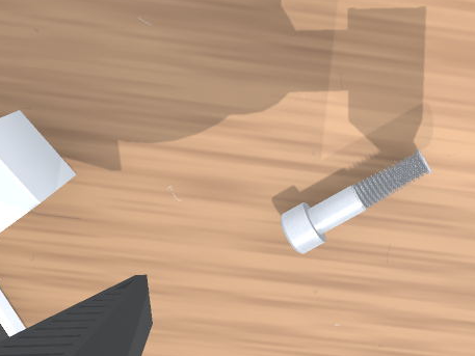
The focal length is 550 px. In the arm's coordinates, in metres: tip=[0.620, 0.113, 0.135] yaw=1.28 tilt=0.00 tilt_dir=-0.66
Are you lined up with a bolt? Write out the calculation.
Bolt: pixel (347, 203)
Spot straight below the gripper: (315, 227)
Error right in the image ≈ 0.011 m
Error up in the image ≈ 0.008 m
Image right, in the arm's axes = (cos(yaw), sin(yaw)) = (cos(1.28), sin(1.28)) = (0.287, 0.958)
Image up, in the arm's axes = (-sin(yaw), cos(yaw)) = (-0.958, 0.287)
Move = error right × image right + error up × image up = 0.011 × (0.287, 0.958) + 0.008 × (-0.958, 0.287) = (-0.005, 0.013) m
New position = tip + move = (0.620, 0.113) + (-0.005, 0.013) = (0.615, 0.126) m
Length of the move = √((-0.005)² + 0.013²) = 0.014 m
Lined up (within 0.02 m)? 0.014 < 0.02, so yes
